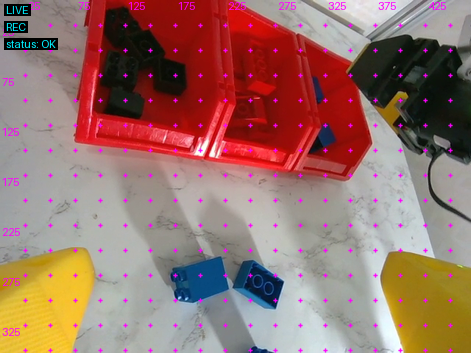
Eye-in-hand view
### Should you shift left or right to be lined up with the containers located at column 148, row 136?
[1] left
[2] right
1

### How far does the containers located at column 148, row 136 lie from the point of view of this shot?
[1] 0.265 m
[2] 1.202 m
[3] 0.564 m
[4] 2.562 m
1

